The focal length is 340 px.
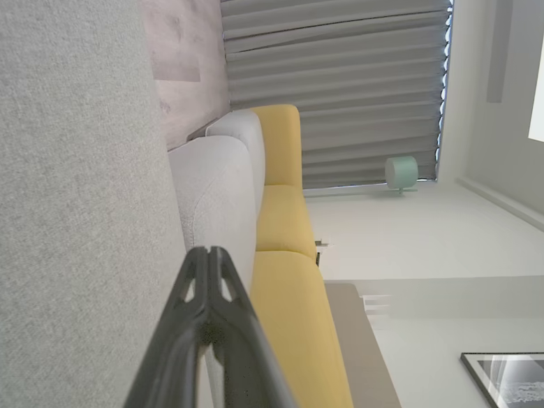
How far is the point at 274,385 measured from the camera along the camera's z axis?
6.0cm

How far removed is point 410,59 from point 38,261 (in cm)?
382.2

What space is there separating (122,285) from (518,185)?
347.1 cm

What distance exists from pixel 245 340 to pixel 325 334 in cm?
122.7

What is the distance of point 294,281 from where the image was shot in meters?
1.50

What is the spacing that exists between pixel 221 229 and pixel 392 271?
165.8cm

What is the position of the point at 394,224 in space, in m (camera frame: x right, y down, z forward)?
(0.910, 0.163, 2.802)

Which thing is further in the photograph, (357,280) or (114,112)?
(357,280)

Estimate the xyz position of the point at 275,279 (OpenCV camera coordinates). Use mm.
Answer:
(13, 331, 1503)

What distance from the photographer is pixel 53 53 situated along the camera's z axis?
164mm

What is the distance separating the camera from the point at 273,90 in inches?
138.03

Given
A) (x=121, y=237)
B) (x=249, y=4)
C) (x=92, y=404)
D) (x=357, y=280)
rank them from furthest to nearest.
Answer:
1. (x=249, y=4)
2. (x=357, y=280)
3. (x=121, y=237)
4. (x=92, y=404)

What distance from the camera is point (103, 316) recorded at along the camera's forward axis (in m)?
0.18

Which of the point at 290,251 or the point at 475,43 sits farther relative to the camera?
the point at 475,43

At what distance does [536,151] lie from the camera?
2.83 metres

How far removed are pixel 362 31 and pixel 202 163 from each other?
300.9 centimetres

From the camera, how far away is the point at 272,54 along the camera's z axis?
11.167 ft

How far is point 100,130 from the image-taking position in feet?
0.67

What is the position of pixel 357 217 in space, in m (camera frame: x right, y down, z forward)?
(0.681, 0.117, 2.979)

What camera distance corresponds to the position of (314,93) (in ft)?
11.57

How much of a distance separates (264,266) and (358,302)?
23.63 inches

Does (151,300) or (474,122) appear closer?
(151,300)

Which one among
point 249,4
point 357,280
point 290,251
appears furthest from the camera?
point 249,4
